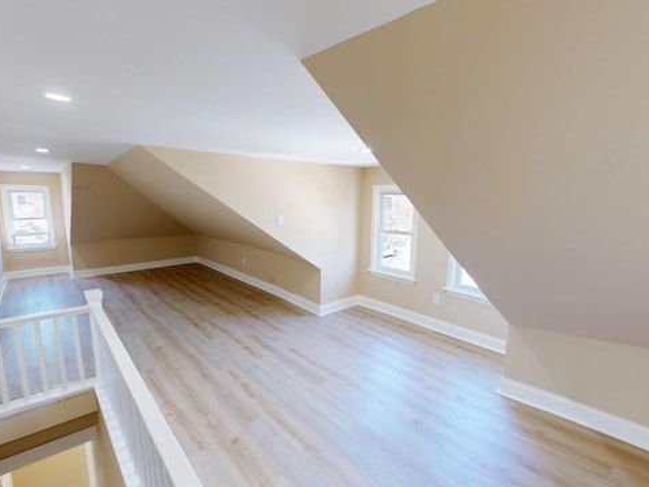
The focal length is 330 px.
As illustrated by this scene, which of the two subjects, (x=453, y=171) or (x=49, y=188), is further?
(x=49, y=188)

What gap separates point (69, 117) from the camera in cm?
193

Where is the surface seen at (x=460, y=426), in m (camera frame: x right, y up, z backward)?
(0.99, -1.35, -2.47)

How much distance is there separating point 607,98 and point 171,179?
12.0ft

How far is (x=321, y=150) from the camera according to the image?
3.18 meters

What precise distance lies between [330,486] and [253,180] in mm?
2947

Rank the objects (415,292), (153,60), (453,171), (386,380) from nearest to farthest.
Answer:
1. (153,60)
2. (453,171)
3. (386,380)
4. (415,292)

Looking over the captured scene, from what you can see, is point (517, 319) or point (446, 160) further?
point (517, 319)

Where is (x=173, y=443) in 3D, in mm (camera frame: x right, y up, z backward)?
(-497, -653, -1039)

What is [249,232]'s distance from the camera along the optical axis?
4.39 m

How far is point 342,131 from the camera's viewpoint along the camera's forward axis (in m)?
2.30

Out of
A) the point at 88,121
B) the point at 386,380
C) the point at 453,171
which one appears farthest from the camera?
the point at 386,380

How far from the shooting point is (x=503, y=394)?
2.88m

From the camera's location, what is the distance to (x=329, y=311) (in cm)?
464

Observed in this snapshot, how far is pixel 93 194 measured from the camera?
4865 millimetres

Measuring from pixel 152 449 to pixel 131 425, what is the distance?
1.98ft

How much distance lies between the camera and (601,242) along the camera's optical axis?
1.47 m

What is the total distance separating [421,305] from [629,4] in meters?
3.84

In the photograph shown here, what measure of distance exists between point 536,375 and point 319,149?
105 inches

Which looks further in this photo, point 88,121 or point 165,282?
point 165,282

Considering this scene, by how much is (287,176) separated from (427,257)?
6.70ft

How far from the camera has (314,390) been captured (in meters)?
2.83

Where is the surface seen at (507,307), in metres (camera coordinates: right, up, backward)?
(1.38, -0.49, -2.56)
